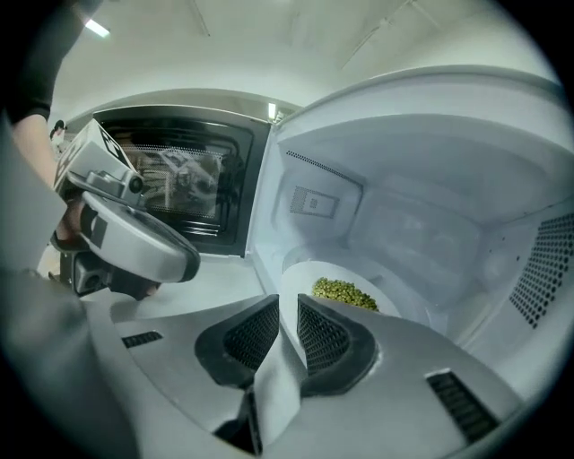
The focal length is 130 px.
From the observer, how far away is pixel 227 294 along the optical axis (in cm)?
17.9

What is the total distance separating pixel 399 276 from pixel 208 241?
1.265ft

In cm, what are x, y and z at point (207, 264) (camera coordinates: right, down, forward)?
(-14.4, 6.5, 22.3)

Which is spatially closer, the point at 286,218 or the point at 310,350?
the point at 310,350

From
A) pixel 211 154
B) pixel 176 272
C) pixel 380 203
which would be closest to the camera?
pixel 176 272

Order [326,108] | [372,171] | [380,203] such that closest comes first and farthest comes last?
[326,108], [372,171], [380,203]

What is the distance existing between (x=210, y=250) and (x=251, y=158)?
0.576 feet

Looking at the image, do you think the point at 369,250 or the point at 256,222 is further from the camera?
the point at 369,250

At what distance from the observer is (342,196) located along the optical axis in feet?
1.046

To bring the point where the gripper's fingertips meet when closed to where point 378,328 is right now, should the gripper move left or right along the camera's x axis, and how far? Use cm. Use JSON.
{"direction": "right", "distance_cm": 5.3}

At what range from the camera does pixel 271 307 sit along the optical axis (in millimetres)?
92

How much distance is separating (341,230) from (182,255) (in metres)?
0.352

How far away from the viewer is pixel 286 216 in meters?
0.270

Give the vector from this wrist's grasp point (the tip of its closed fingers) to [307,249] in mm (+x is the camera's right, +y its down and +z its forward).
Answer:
(49, -9, 170)

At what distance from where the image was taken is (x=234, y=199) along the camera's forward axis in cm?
21.2

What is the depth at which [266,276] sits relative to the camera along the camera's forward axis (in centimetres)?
18.3

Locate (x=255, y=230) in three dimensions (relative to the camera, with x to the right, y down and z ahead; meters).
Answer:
(-0.055, 0.005, 0.233)

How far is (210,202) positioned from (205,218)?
0.098 ft

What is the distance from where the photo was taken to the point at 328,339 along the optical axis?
2.61 inches

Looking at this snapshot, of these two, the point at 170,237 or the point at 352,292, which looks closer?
the point at 170,237

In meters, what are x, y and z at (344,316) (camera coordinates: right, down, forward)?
(0.034, 0.052, 0.068)

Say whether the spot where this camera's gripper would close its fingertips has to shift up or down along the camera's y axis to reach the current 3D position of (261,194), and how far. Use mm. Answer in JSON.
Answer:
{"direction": "up", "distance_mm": 108}

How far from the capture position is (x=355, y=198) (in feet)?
1.065

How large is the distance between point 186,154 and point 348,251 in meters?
0.393

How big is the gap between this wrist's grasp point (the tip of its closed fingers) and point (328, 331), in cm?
5.1

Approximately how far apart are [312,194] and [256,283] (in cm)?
20.6

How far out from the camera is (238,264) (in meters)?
0.249
